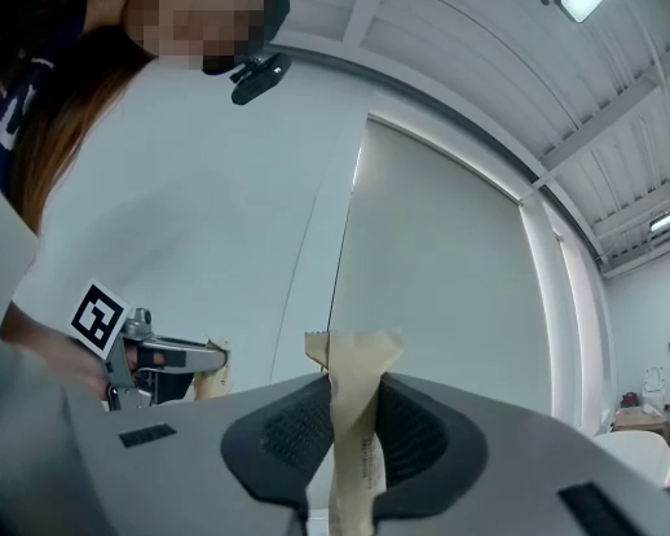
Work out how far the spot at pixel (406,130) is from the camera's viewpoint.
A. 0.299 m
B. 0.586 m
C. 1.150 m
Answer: C
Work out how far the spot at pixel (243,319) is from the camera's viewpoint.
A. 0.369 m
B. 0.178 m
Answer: A
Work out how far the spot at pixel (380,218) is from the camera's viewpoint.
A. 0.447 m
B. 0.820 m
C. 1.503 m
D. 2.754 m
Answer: B
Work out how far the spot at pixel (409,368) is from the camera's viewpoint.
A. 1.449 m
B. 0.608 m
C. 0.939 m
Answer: B
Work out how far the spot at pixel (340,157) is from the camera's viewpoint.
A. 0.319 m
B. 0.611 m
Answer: B
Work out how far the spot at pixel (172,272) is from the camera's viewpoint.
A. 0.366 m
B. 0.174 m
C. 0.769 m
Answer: A
